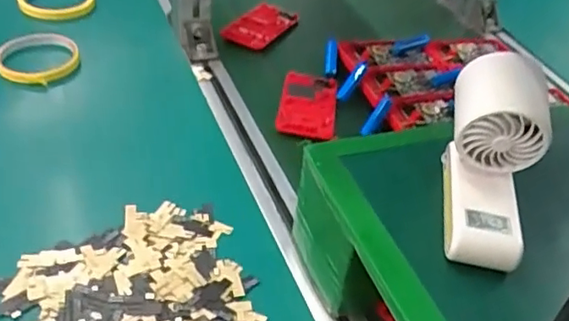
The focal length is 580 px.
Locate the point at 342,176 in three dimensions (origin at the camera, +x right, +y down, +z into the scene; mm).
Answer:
(42, 12, 424)

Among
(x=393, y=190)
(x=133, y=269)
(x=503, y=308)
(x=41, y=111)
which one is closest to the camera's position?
(x=503, y=308)

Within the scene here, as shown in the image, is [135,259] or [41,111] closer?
[135,259]

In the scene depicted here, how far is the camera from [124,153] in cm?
114.1

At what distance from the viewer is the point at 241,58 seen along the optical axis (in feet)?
2.511

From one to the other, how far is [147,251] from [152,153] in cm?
64.7

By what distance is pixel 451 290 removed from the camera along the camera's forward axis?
35.3cm

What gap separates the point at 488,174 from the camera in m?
0.395

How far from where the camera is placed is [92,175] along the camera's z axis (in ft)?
3.971

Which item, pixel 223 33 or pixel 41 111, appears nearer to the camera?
pixel 223 33

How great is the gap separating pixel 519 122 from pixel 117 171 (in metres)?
0.942

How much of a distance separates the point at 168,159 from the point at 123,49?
0.257 m

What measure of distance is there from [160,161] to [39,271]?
25.67 inches

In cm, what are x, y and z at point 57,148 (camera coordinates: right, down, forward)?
(-45.4, -2.3, 119.9)

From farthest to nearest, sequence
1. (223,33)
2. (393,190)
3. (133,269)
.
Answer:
1. (223,33)
2. (133,269)
3. (393,190)

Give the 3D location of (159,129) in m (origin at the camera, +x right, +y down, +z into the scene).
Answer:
(-0.220, -0.055, 1.050)

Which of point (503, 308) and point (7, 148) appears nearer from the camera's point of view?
point (503, 308)

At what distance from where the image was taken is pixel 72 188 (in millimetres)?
1270

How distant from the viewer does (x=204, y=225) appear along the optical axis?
50.8cm

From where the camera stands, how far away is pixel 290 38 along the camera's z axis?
0.772 meters

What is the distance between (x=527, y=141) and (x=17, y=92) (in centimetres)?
106.3

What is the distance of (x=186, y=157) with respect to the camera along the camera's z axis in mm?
1089

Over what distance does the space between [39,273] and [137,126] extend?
633 millimetres
